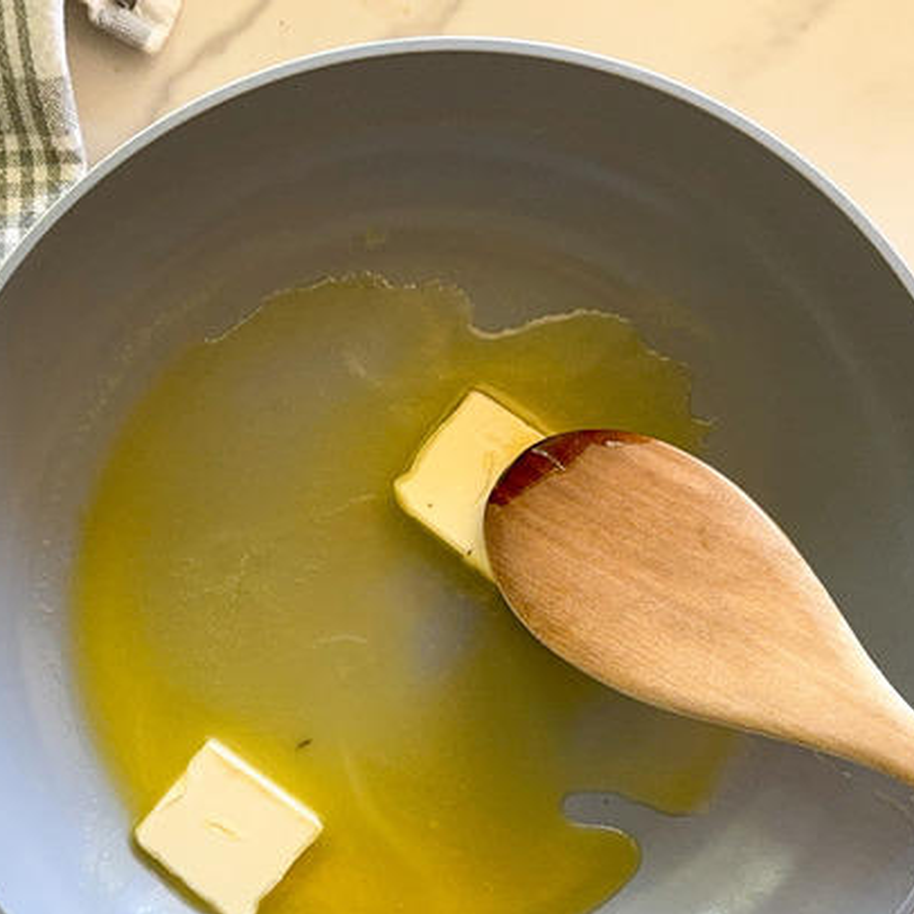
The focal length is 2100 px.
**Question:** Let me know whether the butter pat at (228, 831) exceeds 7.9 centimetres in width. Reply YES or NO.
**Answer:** NO

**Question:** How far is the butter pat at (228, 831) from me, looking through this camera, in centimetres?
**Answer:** 50.2 centimetres

